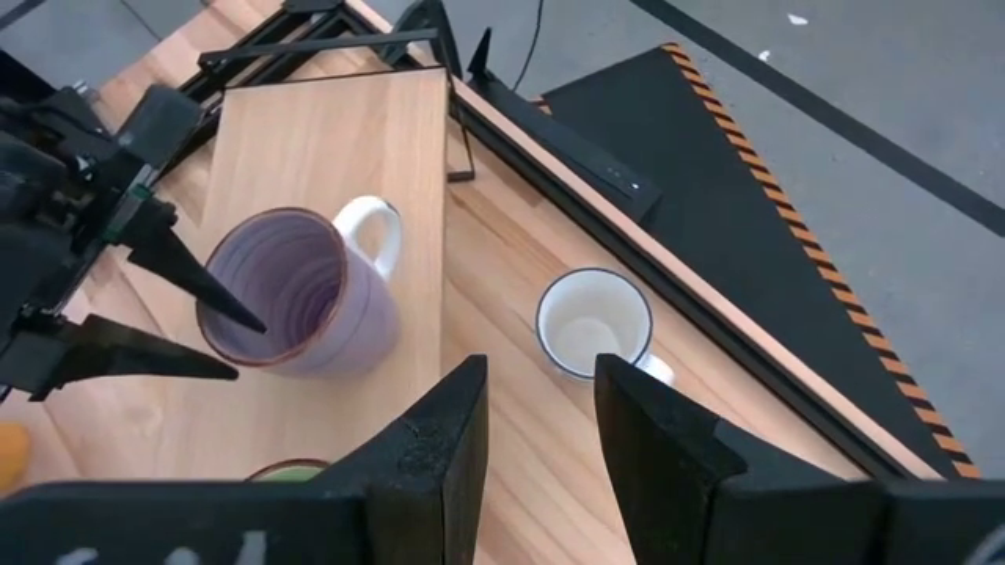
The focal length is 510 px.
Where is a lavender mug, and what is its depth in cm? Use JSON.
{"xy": [291, 264], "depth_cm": 29.0}
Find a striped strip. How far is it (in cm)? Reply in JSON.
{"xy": [913, 391], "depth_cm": 126.4}
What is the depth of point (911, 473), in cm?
41.1
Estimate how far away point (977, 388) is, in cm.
128.1
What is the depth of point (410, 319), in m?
0.358
